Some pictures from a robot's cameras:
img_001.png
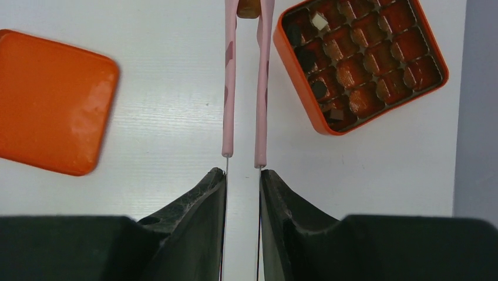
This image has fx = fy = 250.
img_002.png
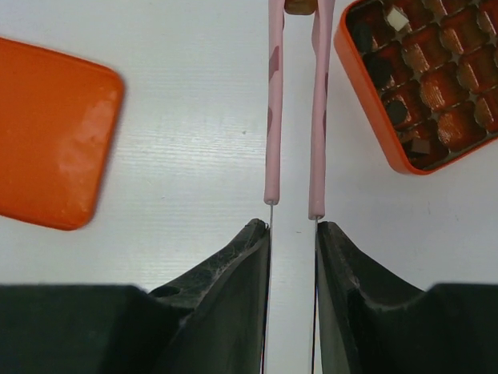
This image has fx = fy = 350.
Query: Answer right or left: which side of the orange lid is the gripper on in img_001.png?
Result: right
